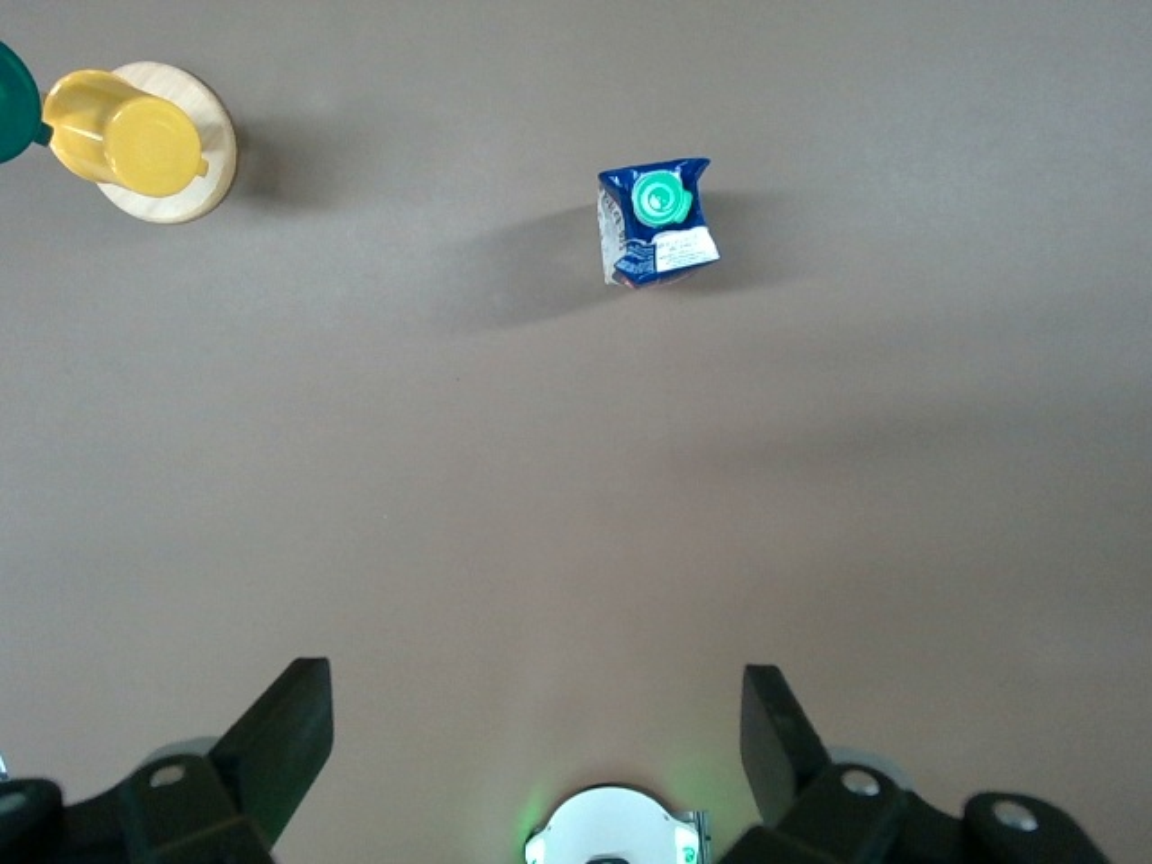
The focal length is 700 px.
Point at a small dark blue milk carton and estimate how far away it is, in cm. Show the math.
Position in the image: (654, 229)
Edge pixels: (650, 164), (663, 280)
Apparent size = sqrt((663 - 650)**2 + (280 - 164)**2) = 117 px
Physical size ~ 7.0 cm
Depth = focal length * physical size / apparent size = 700 * 7.0 / 117 = 41.9 cm
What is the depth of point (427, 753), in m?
0.739
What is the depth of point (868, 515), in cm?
67.1
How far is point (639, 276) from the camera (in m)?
0.438
